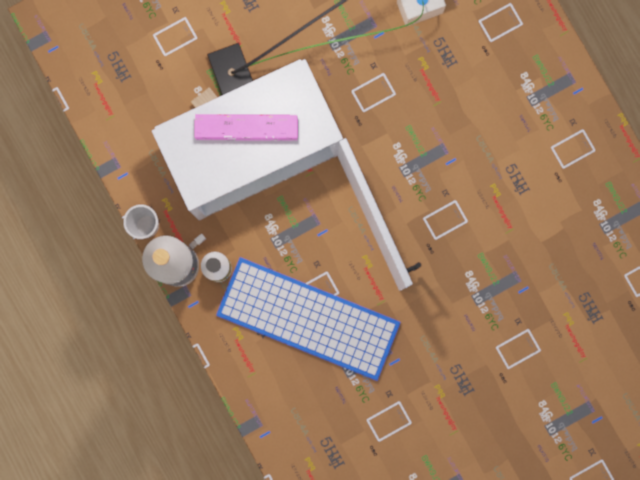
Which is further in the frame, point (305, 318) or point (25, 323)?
point (25, 323)

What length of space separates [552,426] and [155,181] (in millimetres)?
965

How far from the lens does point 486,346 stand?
9.321ft

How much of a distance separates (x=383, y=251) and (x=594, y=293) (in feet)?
1.482

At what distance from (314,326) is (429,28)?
670 mm

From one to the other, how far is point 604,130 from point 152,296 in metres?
1.236

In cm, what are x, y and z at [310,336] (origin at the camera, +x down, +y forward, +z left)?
(19.9, 282.9, 2.0)

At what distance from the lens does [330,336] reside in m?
2.829

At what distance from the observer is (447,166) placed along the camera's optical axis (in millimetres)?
2868

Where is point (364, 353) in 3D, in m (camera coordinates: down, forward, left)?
(0.233, 2.826, -0.091)

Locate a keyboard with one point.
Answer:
[308, 318]

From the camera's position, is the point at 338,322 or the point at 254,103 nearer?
the point at 254,103

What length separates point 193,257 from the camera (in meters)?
2.733

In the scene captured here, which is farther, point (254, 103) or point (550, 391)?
point (550, 391)

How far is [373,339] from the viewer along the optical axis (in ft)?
9.269

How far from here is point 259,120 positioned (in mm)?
2614

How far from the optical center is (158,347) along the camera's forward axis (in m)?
3.460

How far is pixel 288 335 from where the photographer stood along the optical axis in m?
2.826
